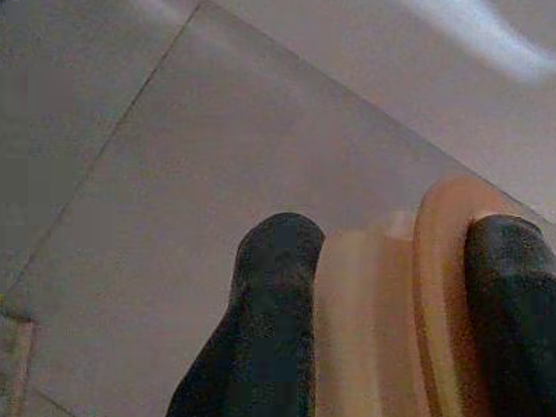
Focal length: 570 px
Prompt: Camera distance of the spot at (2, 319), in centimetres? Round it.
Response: 71 centimetres.

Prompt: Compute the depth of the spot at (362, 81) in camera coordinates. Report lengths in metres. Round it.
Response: 0.60 metres.

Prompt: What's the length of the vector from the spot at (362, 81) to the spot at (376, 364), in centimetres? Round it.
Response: 55 centimetres.

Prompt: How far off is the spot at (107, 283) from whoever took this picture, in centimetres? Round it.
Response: 70 centimetres.

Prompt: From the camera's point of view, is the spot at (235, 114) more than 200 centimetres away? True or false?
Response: False.

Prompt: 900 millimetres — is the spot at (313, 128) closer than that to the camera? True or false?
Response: True.

